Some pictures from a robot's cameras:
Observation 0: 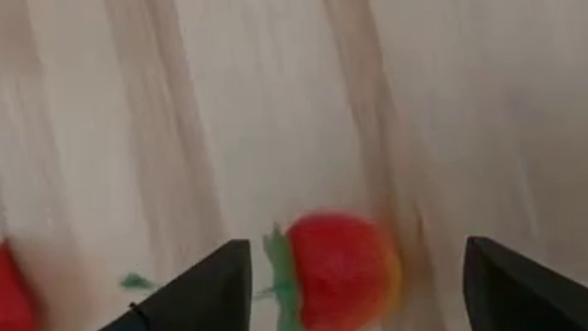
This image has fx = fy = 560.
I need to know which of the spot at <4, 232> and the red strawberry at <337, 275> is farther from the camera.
spot at <4, 232>

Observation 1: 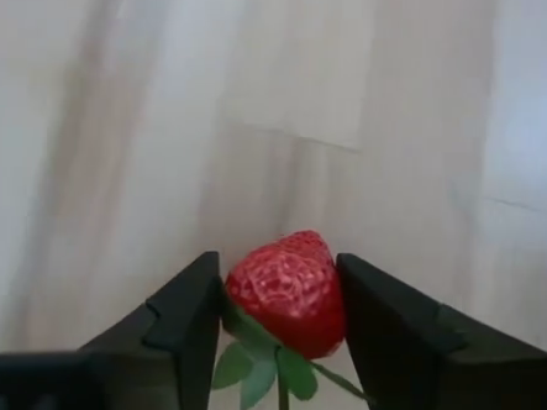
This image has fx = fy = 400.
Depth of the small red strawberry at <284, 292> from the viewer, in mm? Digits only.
88

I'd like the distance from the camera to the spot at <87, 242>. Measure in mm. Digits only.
113

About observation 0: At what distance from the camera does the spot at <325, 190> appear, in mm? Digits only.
124

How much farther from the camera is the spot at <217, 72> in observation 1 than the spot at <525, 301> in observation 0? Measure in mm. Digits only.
50

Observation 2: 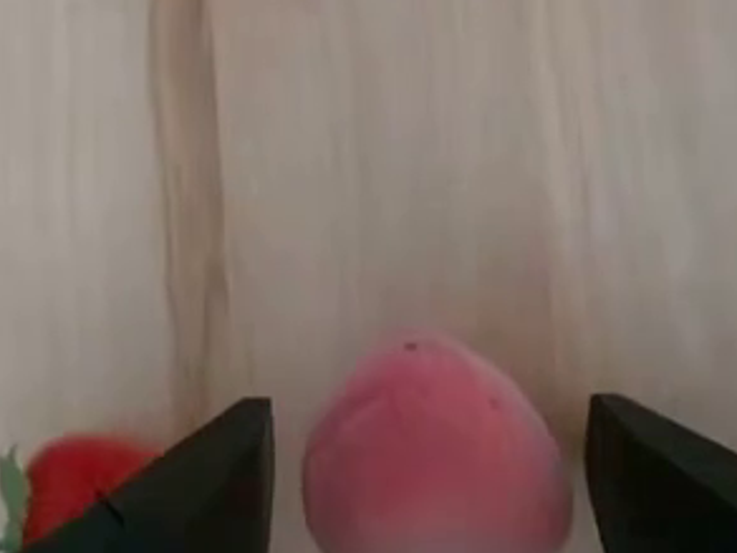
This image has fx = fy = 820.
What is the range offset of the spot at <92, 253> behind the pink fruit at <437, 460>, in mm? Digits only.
30

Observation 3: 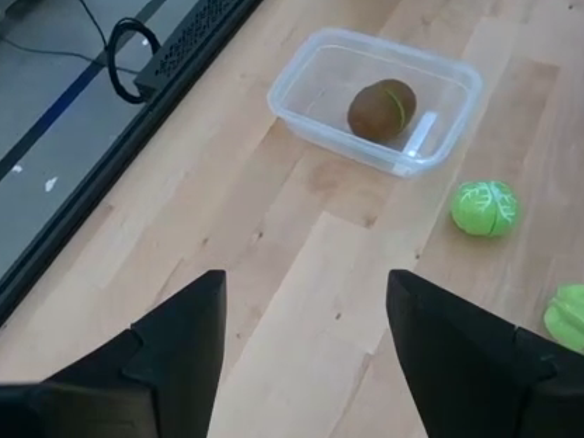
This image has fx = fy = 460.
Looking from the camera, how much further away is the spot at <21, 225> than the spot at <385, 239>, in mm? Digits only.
1048

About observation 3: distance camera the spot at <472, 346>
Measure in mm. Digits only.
71

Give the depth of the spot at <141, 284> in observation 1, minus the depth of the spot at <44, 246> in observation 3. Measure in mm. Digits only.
-301

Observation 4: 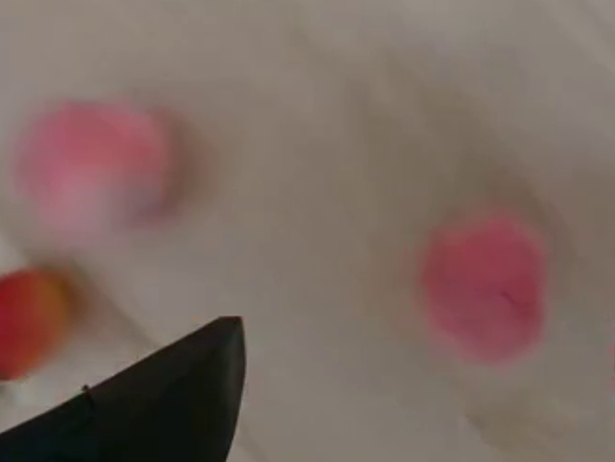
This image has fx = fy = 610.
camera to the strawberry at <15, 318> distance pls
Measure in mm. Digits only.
146

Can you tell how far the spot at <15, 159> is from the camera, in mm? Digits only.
153

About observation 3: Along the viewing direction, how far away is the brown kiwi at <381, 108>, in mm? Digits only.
407

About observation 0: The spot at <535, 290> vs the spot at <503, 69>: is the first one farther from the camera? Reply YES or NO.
NO.

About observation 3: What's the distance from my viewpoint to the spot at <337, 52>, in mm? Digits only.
462

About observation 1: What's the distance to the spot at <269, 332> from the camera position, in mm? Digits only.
89

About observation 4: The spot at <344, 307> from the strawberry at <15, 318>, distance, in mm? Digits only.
76

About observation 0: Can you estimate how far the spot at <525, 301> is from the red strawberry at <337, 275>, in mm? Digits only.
38

